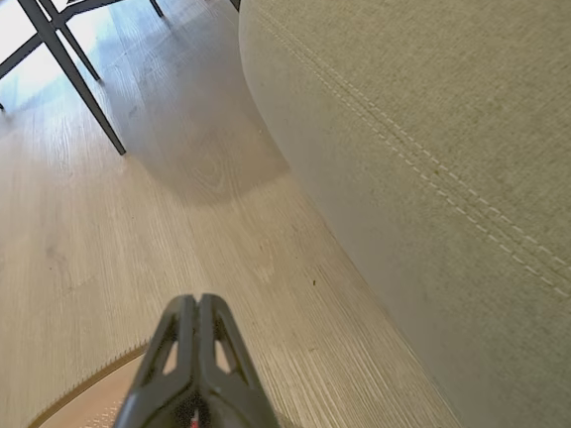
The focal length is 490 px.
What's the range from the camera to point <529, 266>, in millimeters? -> That's 228 mm.
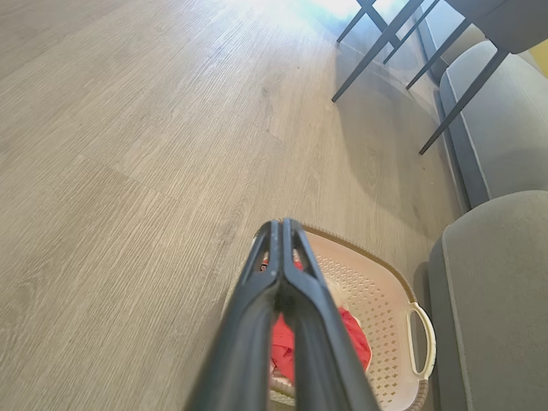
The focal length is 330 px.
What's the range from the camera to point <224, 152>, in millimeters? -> That's 725 mm.
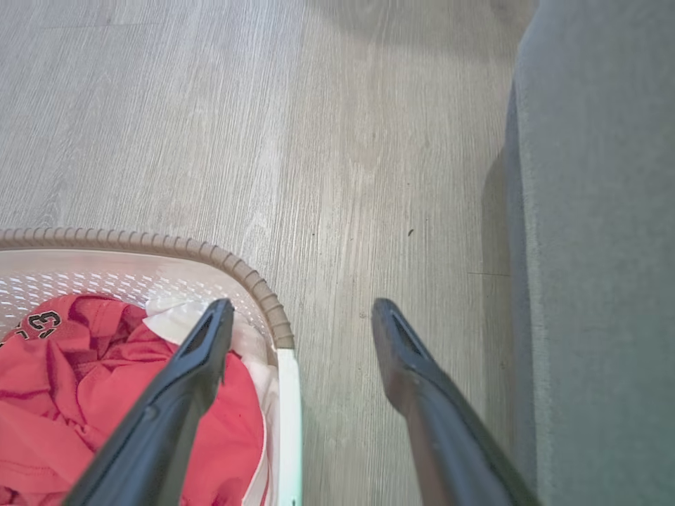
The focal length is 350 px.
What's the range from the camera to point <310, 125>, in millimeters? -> That's 370 mm.
